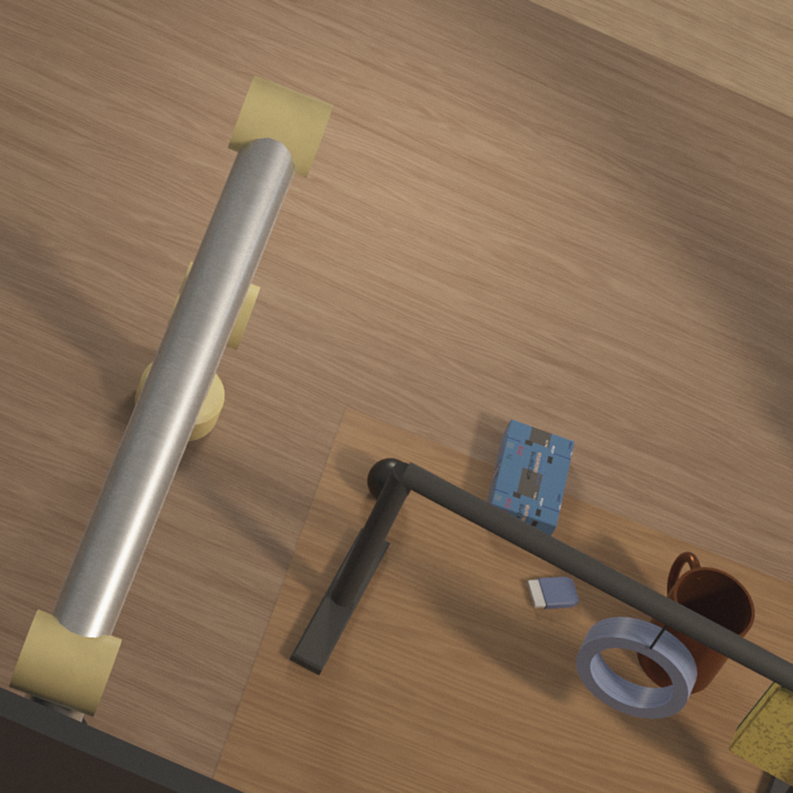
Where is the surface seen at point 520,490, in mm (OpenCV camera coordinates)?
(116, 88, 2495)

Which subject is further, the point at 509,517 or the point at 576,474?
the point at 576,474

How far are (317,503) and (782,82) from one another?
1855 mm

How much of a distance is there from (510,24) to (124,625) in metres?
0.92

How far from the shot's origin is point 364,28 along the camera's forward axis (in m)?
2.84

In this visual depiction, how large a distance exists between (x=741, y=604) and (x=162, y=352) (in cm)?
68.2

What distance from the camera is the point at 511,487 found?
2494mm

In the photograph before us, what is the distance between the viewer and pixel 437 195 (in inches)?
107.38

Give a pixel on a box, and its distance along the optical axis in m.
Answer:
(531,475), 2.509 m

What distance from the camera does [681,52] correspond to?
406.1cm

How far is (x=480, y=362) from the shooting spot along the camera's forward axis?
2611mm

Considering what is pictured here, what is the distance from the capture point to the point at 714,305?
2.75 m

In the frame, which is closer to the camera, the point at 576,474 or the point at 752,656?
the point at 752,656

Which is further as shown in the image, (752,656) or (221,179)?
(221,179)

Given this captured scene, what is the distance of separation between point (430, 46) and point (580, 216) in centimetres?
25.9

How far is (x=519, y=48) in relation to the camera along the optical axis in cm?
289.1

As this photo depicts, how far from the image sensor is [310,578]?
2.40m

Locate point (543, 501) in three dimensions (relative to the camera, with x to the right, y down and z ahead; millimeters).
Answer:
(138, 98, 2495)
